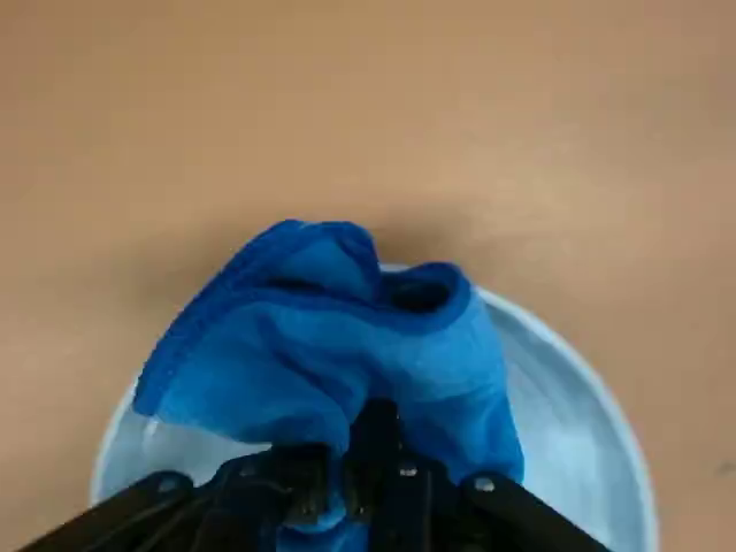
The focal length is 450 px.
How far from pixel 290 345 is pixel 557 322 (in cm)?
10.3

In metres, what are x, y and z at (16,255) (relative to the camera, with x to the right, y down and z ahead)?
(-0.142, -0.010, 0.177)

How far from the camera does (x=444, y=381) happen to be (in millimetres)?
137

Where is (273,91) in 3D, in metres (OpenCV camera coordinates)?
(-0.037, -0.072, 0.168)

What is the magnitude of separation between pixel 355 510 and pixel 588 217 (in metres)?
0.131

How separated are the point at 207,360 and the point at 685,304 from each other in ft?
0.568

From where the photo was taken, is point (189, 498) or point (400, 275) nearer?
point (189, 498)

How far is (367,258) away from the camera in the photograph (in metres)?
0.143

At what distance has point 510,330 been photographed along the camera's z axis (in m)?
0.153

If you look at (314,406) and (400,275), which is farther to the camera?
(400,275)

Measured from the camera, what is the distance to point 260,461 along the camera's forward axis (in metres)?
0.108

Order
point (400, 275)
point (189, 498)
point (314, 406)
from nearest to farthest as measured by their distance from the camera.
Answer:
point (189, 498)
point (314, 406)
point (400, 275)

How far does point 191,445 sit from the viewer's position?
17.3 cm

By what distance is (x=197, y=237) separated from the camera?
0.569 feet

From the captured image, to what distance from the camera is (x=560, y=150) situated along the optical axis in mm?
165

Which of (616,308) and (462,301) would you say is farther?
(616,308)

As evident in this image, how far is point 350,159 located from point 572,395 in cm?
11.7

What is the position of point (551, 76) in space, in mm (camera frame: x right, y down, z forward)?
(66, -76, 163)

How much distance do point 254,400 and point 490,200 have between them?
0.109m

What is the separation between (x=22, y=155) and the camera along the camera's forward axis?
0.174m

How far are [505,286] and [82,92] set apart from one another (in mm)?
180

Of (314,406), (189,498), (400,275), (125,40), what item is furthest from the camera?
(125,40)

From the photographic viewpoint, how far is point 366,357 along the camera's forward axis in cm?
13.5
